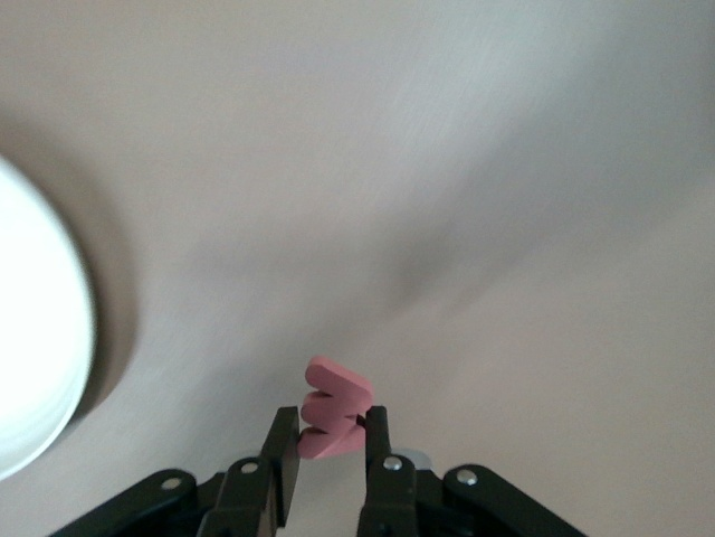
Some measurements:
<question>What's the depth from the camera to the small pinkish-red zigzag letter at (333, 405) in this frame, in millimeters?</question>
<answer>151 millimeters</answer>
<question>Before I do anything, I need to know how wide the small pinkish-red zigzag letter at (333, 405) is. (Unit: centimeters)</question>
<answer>2.2 centimeters</answer>
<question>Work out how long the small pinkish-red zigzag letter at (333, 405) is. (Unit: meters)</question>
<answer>0.033 meters</answer>
